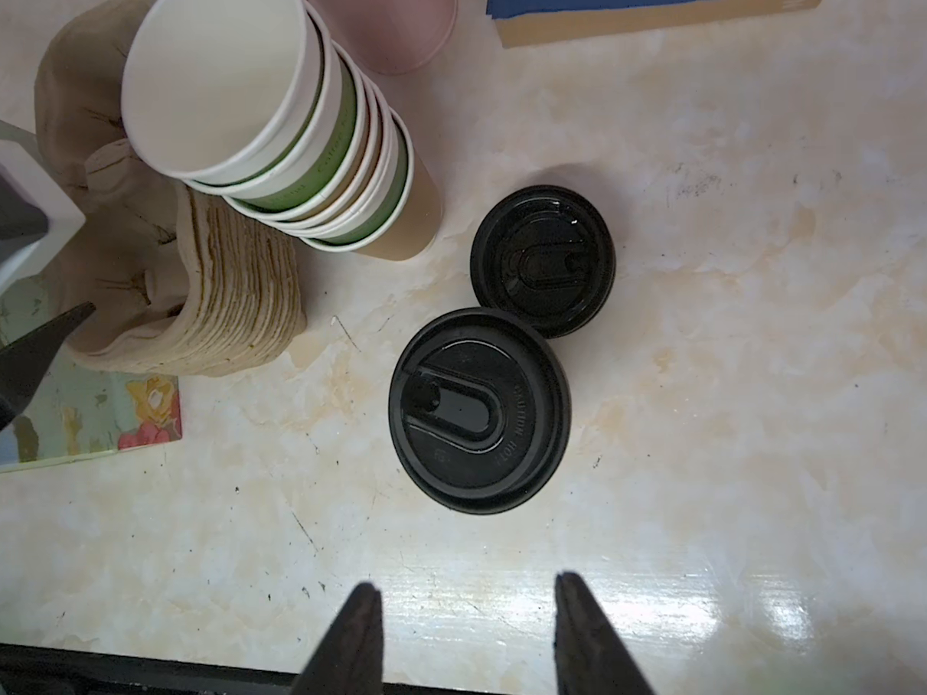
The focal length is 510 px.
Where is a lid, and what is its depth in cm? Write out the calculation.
Pixel: (477, 391)
Endpoints: (388, 411), (569, 411)
Size in pixels = 569 - 388 = 181 px
Physical size ≈ 8.3 cm
Distance from the camera = focal length × physical size / size in pixels = 510 × 8.3 / 181 = 23.4 cm
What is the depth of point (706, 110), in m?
0.342
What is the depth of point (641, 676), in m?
0.069
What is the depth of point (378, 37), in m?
0.367
